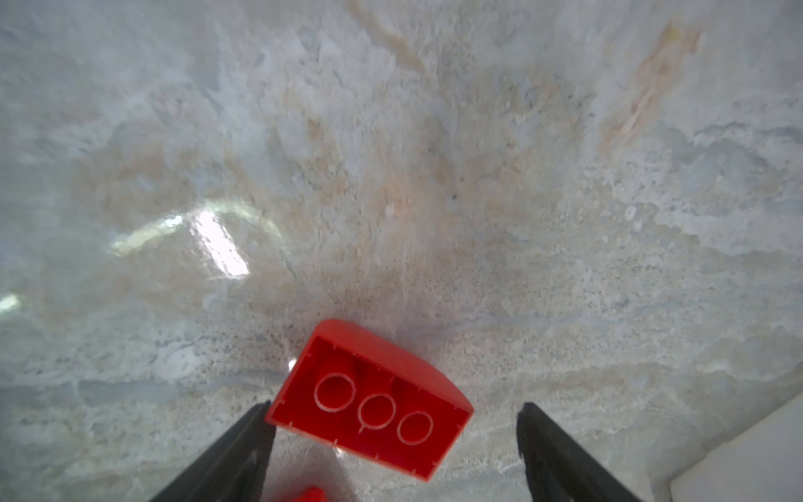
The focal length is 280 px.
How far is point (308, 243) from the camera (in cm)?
9.9
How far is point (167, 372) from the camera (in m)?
0.10
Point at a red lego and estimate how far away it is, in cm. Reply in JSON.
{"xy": [383, 396], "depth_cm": 8.6}
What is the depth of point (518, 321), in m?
0.12
